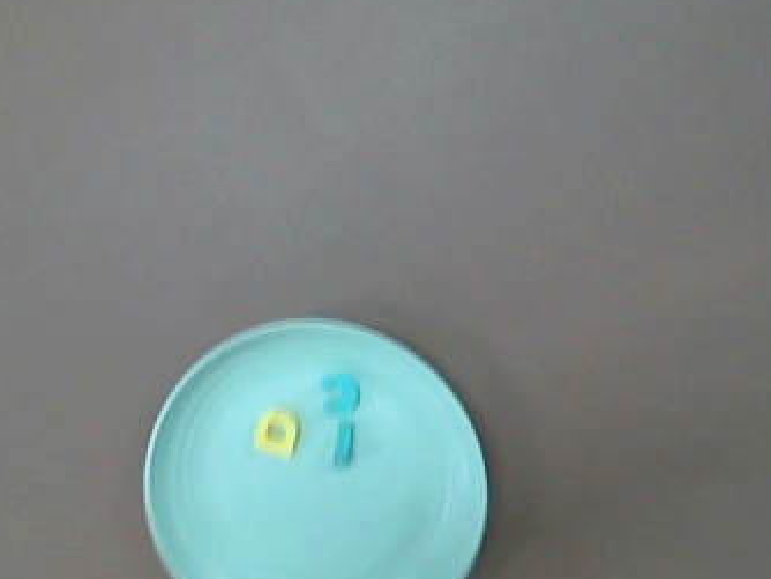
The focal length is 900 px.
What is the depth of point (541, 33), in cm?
48.7
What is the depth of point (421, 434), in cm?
51.8
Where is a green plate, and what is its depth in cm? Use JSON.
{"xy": [326, 550], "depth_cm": 53.8}
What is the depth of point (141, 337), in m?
0.536
